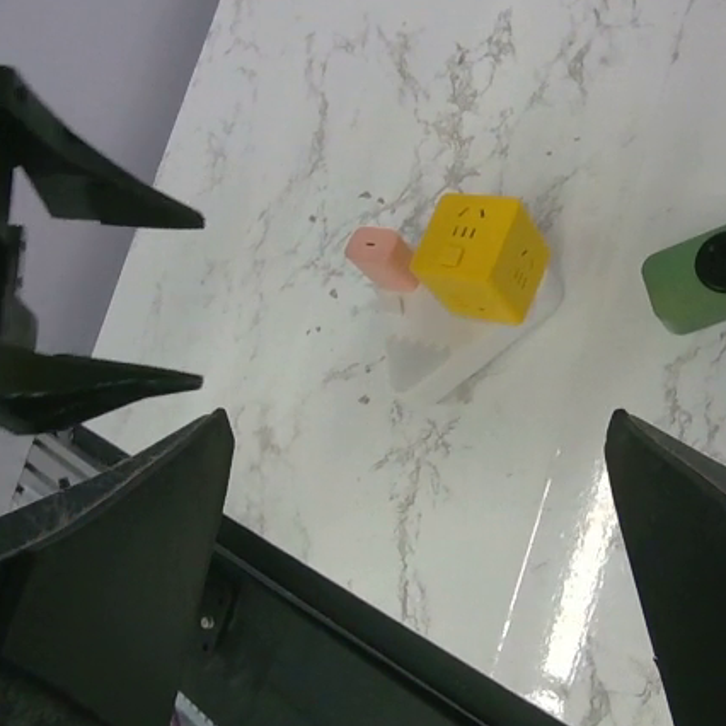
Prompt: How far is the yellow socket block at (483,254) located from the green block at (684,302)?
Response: 4.7 in

